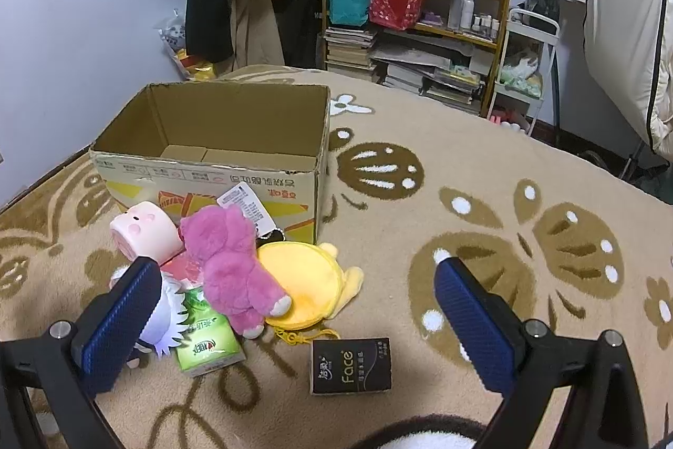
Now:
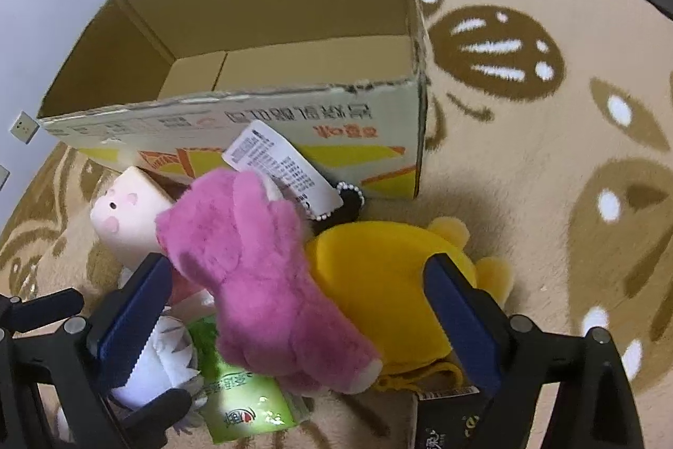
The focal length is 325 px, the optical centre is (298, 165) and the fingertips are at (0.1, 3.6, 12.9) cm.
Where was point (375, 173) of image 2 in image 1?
[293, 222]
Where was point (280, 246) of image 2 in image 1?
[247, 238]
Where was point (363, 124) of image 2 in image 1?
[290, 190]
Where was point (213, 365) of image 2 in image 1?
[191, 315]
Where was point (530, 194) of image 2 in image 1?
[384, 248]
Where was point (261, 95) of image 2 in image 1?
[249, 169]
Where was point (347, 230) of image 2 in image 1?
[277, 244]
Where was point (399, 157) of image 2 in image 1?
[305, 212]
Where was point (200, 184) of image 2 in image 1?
[208, 208]
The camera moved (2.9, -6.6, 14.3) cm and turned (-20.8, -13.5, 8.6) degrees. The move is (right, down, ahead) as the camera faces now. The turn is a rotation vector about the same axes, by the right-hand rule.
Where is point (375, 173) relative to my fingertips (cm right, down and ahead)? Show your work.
Same point in image 1: (293, 222)
Lens distortion: small
With the camera's turn undone = (293, 222) rotated by (20.8, 13.5, -8.6) degrees = (371, 97)
Parallax in y = 97 - 173 = -76 px
Pixels from centre = 97 - 165 = -68 px
Depth = (focal length * move down - pixels from centre * move ahead) / parallax = (325 * (-6.6) - (-68) * 14.3) / (-76) = (-2145 - (-972.4)) / (-76) = -1172.6 / (-76) = 15.4 cm
Right of the camera ~ 3.8 cm
Down from the camera ~ 0.4 cm
Offset = (right, down, depth) - fingertips = (3.8, 0.4, 15.4) - (0.1, 3.6, 12.9) = (3.7, -3.2, 2.5) cm
Between the fingers? no
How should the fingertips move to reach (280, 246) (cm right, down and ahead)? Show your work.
Same point in image 1: (247, 238)
Lens distortion: small
With the camera's turn undone = (247, 238) rotated by (20.8, 13.5, -8.6) degrees = (327, 119)
Parallax in y = 119 - 246 = -127 px
Pixels from centre = 119 - 165 = -46 px
Depth = (focal length * move down - pixels from centre * move ahead) / parallax = (325 * (-6.6) - (-46) * 14.3) / (-127) = (-2145 - (-657.8)) / (-127) = -1487.2 / (-127) = 11.7 cm
Right of the camera = (x - centre x) * depth / focal length = (280 - 298) * 11.7 / 325 = -0.6 cm
Down from the camera = (y - centre y) * depth / focal length = (246 - 165) * 11.7 / 325 = 2.9 cm
Offset = (right, down, depth) - fingertips = (-0.6, 2.9, 11.7) - (0.1, 3.6, 12.9) = (-0.7, -0.7, -1.2) cm
Between the fingers? yes
